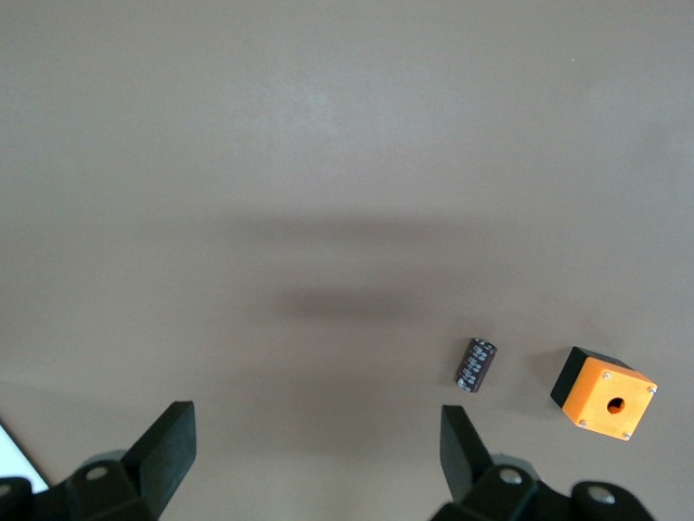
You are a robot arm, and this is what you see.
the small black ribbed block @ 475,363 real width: 32 mm
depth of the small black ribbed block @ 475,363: 509 mm
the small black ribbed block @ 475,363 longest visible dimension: 67 mm
